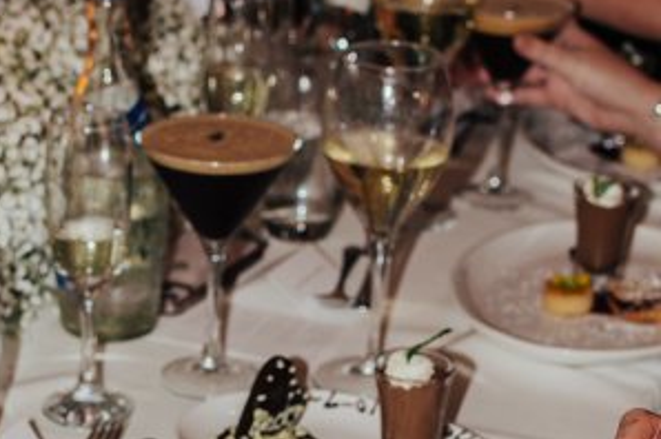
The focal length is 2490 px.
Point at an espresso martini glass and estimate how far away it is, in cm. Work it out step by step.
Pixel: (216, 213)
Endpoints: (207, 395), (220, 114)
Span in pixels = √((220 - 207)² + (395 - 114)²) = 281 px
Real span ≈ 17.7 cm
Distance from the camera = focal length × real span / span in pixels = 2490 × 17.7 / 281 = 156.8 cm
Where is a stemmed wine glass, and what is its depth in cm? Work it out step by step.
Pixel: (382, 160)
Endpoints: (356, 391), (400, 41)
Span in pixels = √((400 - 356)² + (391 - 41)²) = 353 px
Real span ≈ 22.8 cm
Distance from the camera = focal length × real span / span in pixels = 2490 × 22.8 / 353 = 160.8 cm
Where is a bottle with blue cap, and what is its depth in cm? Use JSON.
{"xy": [147, 187], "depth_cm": 163.5}
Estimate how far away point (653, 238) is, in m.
1.801
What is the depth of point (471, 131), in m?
2.091
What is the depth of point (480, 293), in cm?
171.4
